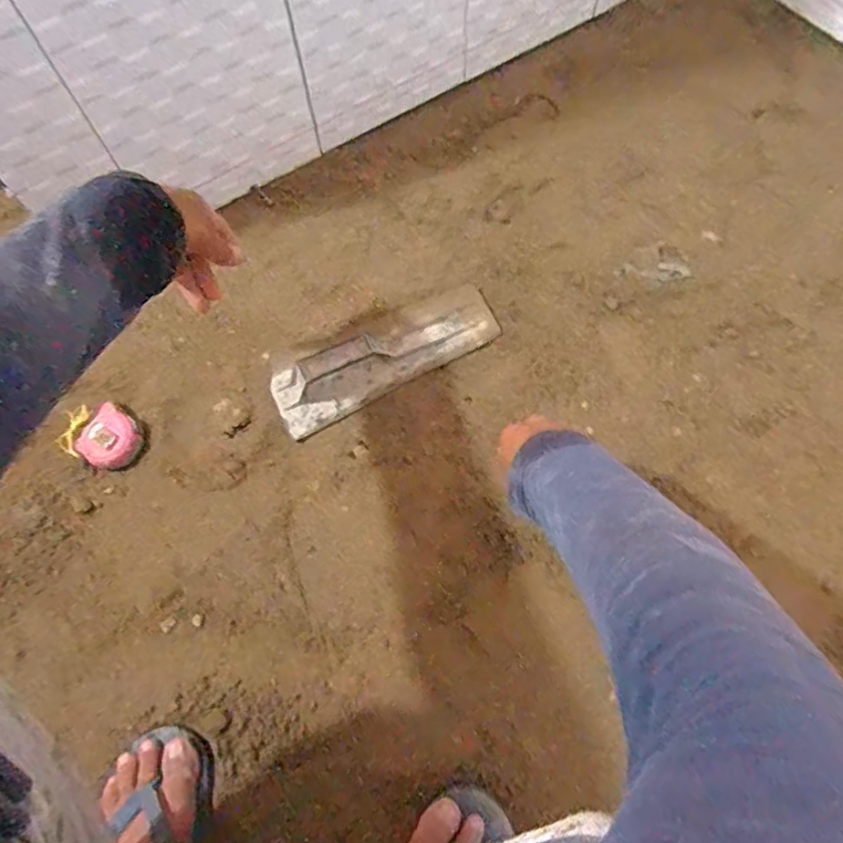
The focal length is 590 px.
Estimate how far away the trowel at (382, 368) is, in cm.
72.0
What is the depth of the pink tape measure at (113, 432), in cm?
70.2
